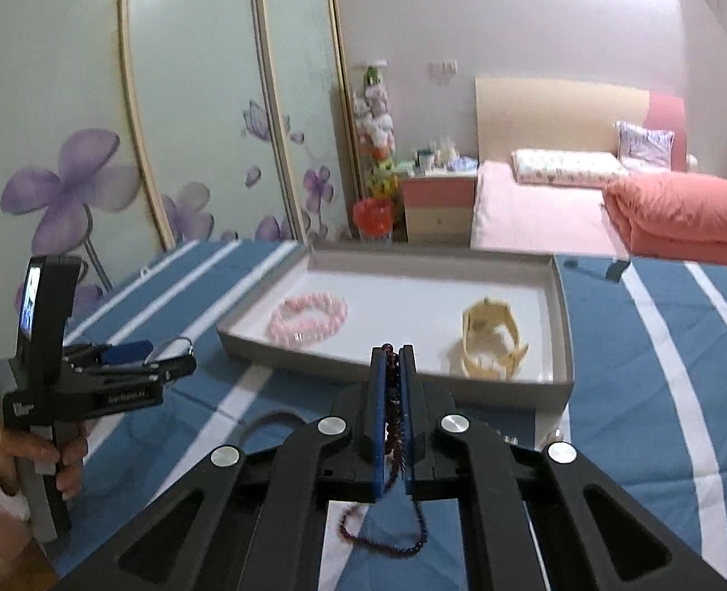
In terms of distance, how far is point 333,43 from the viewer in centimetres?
184.1

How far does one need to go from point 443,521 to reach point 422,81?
2305 millimetres

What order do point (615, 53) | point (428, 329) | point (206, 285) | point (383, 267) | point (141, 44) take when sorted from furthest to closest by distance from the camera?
1. point (615, 53)
2. point (141, 44)
3. point (206, 285)
4. point (383, 267)
5. point (428, 329)

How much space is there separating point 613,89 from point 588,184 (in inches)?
30.32

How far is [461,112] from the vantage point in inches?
75.44

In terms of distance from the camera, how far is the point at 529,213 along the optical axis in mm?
1285

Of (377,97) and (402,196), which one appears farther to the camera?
(402,196)

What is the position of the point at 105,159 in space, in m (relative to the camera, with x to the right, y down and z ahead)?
(-0.752, -0.364, 0.728)

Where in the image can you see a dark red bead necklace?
(388, 550)

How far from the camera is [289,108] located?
61.52 inches

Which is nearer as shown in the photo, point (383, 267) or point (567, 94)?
point (383, 267)

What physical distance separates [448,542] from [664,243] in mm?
1195

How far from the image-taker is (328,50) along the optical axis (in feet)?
5.94

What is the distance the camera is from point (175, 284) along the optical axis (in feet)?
1.71

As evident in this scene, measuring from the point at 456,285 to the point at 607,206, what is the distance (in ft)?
4.27

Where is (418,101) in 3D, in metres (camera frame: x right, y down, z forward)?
(0.340, -1.254, 1.971)

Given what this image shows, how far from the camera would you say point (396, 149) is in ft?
7.21

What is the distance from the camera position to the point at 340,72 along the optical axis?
1970mm
